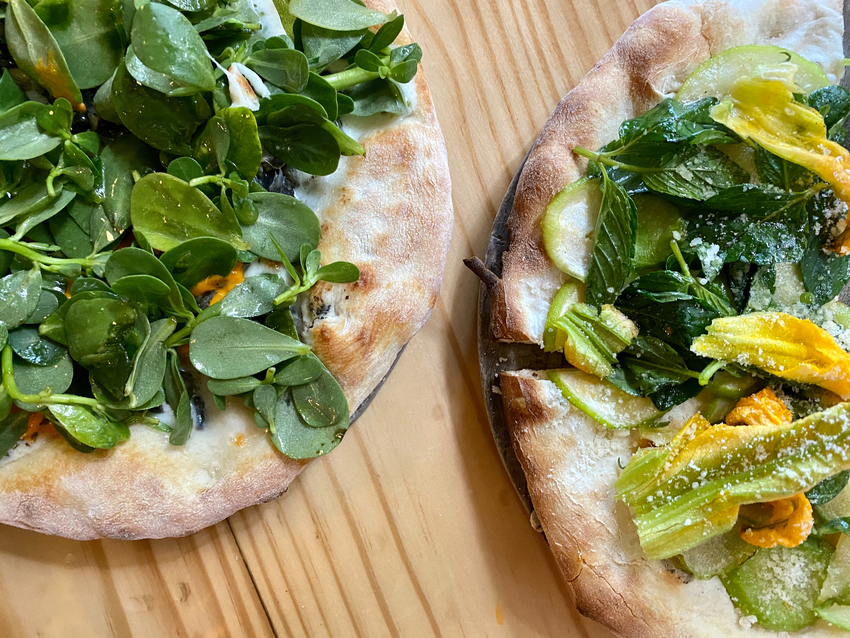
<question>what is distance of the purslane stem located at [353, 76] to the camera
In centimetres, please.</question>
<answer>28.9 centimetres</answer>
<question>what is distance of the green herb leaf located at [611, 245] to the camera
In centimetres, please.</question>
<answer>30.4 centimetres</answer>
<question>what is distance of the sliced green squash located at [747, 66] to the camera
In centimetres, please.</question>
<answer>31.2 centimetres</answer>
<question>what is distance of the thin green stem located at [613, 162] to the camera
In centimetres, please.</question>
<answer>30.7 centimetres</answer>
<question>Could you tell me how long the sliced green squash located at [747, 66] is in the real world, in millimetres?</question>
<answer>58 millimetres</answer>
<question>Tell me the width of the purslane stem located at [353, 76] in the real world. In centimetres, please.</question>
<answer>0.7 centimetres</answer>
